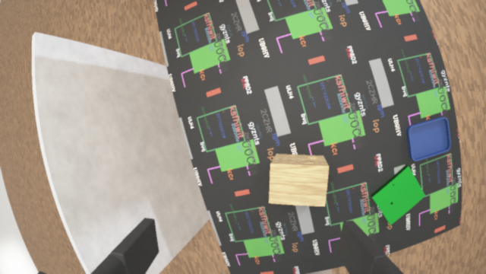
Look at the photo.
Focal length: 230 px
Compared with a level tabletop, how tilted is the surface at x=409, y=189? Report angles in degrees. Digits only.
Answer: 0
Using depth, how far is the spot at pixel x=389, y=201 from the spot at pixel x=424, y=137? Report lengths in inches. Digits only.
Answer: 6
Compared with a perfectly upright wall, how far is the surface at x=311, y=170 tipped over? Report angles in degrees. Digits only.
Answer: 90
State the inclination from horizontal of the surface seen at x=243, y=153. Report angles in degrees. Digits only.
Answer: 0
